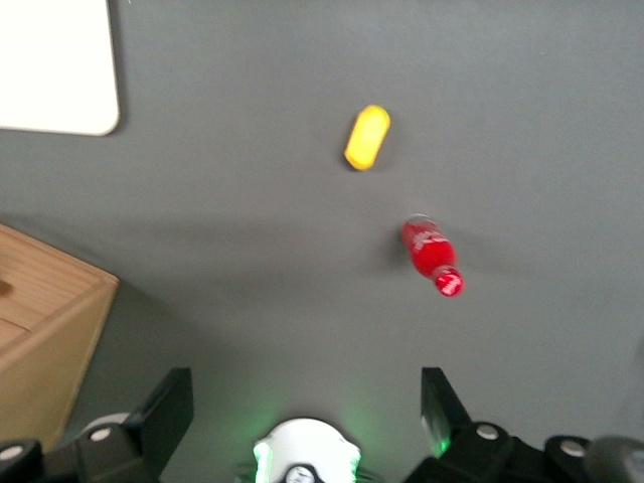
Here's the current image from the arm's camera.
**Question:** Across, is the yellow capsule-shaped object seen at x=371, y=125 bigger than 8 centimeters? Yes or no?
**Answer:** no

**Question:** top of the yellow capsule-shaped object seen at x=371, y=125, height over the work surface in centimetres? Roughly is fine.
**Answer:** 5 centimeters

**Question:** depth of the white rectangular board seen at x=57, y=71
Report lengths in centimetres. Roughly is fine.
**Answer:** 50 centimeters

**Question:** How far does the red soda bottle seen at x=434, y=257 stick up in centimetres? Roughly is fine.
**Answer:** 19 centimeters

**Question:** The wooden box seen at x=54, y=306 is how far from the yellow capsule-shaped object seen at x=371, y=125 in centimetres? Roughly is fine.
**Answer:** 46 centimeters

